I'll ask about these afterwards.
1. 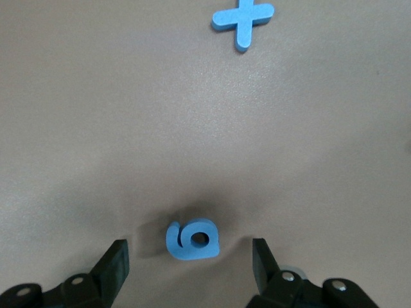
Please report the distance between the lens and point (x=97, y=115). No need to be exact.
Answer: 153 mm
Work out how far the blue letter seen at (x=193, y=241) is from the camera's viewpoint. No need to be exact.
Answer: 159 mm
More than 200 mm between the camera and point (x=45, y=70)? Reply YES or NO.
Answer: NO
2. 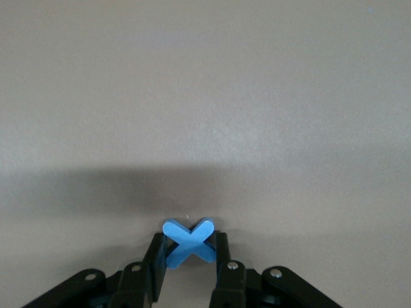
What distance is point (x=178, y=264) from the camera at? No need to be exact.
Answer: 148 mm
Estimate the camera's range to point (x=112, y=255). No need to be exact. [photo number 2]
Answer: 155 mm
